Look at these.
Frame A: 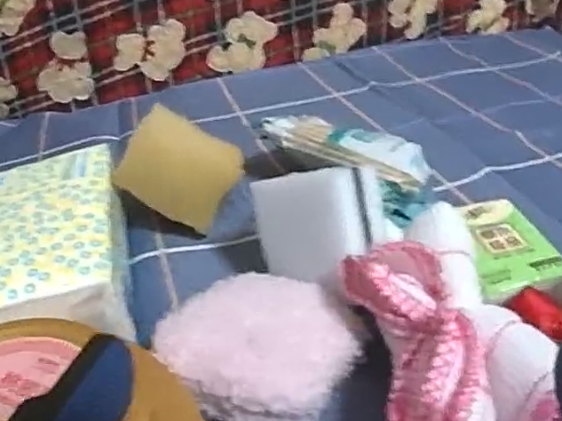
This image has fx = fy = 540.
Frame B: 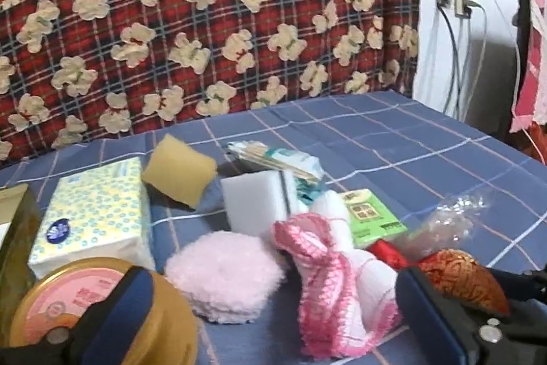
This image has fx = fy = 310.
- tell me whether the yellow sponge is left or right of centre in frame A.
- Left
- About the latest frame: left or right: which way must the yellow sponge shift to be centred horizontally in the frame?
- Right
